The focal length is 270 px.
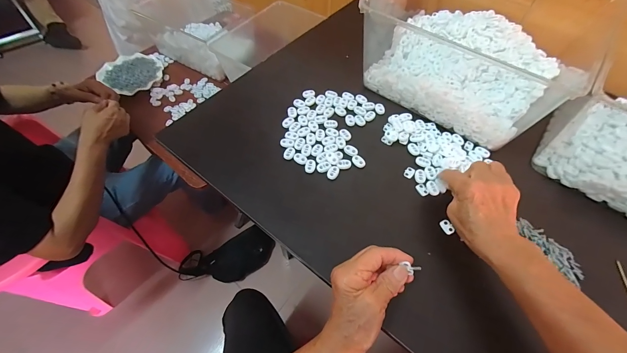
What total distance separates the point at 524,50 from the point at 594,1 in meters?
0.122

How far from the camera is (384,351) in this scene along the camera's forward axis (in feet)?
2.656

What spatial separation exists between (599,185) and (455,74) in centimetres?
25.2

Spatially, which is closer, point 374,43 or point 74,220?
point 374,43

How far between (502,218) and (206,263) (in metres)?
0.995

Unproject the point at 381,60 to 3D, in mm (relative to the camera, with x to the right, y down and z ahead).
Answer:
(131, -222, 516)

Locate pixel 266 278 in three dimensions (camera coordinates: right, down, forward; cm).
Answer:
(-18.1, 39.4, 104.4)

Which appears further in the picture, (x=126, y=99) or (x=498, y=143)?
(x=126, y=99)

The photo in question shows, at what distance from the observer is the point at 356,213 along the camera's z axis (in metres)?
0.374

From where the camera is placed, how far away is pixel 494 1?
53.0 cm

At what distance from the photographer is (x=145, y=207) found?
0.785 meters

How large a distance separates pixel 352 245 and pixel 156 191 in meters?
0.661

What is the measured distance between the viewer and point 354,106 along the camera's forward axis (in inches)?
18.57

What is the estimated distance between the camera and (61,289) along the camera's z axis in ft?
2.712

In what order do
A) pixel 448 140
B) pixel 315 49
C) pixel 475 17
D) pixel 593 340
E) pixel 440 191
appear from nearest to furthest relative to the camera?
pixel 593 340 → pixel 440 191 → pixel 448 140 → pixel 475 17 → pixel 315 49

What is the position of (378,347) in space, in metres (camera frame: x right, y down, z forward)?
(0.196, 0.516, 0.816)

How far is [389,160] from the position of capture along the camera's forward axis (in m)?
0.418

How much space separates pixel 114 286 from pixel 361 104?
1.248 m

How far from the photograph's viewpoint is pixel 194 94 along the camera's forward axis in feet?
2.612

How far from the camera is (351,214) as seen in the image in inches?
14.67

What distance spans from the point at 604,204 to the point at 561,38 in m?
0.306

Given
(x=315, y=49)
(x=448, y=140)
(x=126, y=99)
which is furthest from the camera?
(x=126, y=99)
